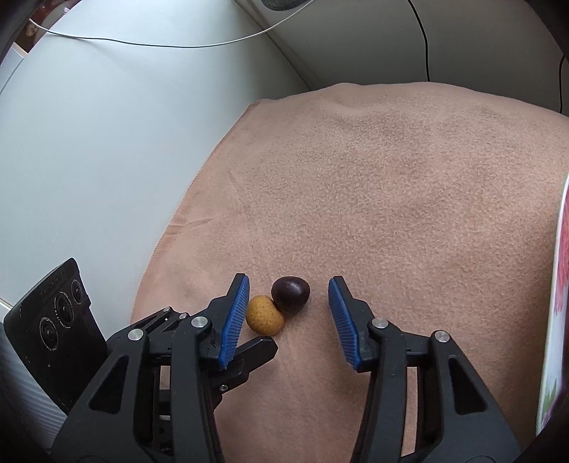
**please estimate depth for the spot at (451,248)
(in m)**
0.095 meters

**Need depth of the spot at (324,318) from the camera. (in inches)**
4.9 inches

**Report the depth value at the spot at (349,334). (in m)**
0.076 meters

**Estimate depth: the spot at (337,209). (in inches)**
6.0 inches

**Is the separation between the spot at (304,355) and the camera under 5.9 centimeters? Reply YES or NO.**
NO

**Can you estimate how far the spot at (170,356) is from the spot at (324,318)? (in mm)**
91 millimeters

